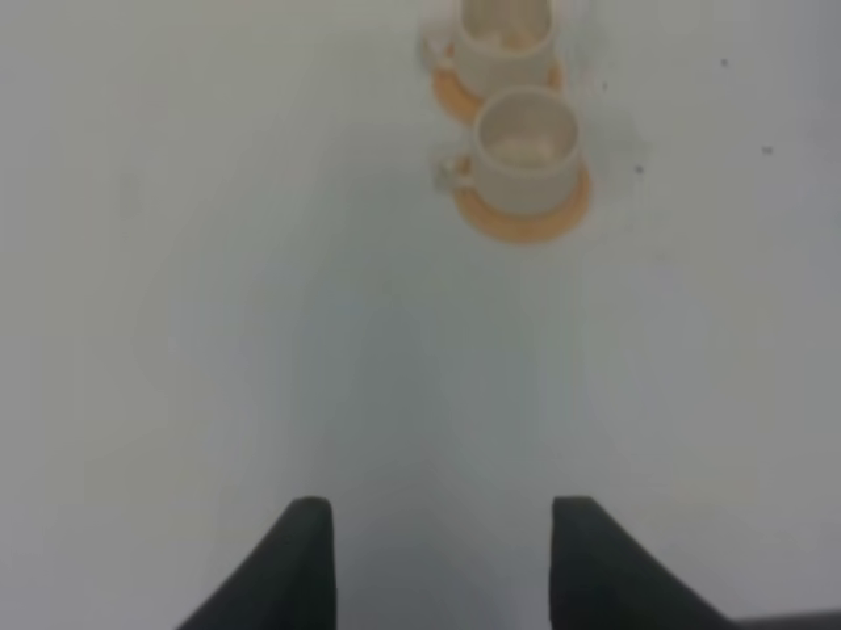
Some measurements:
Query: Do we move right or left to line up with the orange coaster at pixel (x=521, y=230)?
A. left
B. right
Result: B
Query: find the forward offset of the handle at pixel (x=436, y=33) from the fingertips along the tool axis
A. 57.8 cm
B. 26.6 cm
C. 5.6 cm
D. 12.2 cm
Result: B
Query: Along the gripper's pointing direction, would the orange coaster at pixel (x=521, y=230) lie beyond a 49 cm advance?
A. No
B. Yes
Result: A
